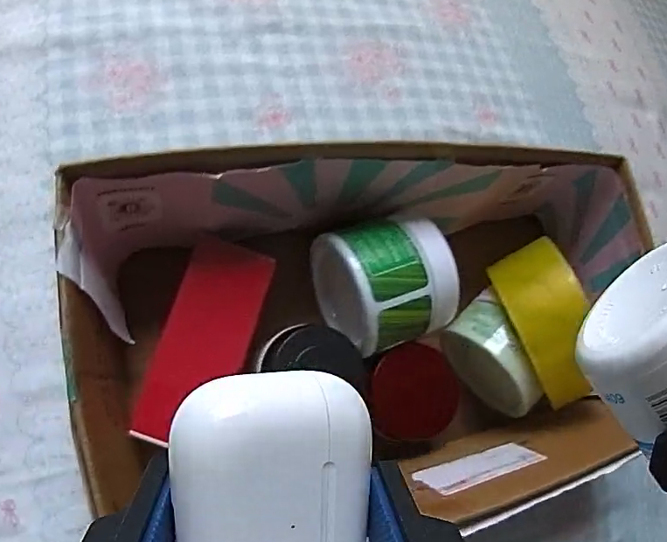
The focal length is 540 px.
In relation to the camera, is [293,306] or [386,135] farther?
[386,135]

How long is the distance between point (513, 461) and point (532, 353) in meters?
0.056

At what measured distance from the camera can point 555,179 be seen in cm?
30.8

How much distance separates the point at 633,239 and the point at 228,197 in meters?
0.237

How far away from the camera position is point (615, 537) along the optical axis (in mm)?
340

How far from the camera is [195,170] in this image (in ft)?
0.724

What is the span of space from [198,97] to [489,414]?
274 mm

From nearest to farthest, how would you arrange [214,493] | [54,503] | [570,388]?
[214,493]
[54,503]
[570,388]

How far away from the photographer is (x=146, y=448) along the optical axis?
10.04 inches

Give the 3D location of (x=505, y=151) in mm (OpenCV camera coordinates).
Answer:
(89, -63, 266)

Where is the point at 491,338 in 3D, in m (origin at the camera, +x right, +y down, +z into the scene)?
(0.083, 0.034, 0.273)

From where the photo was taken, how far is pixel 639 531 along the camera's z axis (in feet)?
1.143

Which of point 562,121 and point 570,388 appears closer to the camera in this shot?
point 570,388

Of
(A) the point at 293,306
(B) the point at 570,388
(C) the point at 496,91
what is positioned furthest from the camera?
(C) the point at 496,91

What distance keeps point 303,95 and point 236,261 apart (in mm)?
143

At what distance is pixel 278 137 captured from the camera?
1.090 feet

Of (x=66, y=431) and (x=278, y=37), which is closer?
(x=66, y=431)

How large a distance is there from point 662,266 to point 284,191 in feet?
0.588

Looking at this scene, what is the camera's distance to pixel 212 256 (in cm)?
25.9

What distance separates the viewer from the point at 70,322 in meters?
0.180

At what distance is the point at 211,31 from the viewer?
1.111ft

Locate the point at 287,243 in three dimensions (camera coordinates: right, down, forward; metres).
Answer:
(-0.027, -0.016, 0.313)

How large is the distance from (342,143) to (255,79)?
0.138 metres
